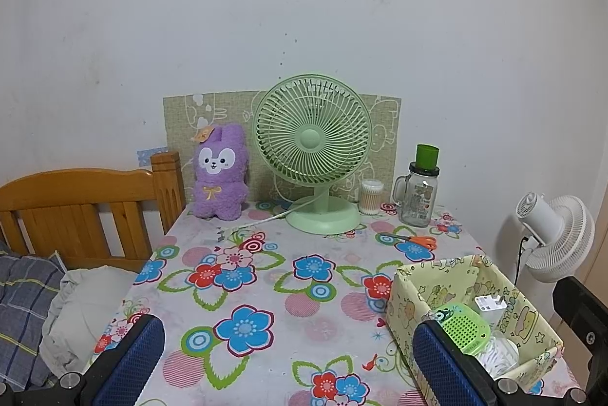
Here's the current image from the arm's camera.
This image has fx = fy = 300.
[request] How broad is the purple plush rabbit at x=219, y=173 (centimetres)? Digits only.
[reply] 12.6
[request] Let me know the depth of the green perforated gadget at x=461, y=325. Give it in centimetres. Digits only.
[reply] 29.7
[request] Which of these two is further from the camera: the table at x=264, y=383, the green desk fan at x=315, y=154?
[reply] green desk fan
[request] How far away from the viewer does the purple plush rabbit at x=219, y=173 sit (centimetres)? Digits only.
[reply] 64.6
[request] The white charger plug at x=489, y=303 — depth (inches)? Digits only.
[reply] 12.1
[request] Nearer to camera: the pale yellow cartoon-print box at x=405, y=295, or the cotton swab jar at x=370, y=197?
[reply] pale yellow cartoon-print box
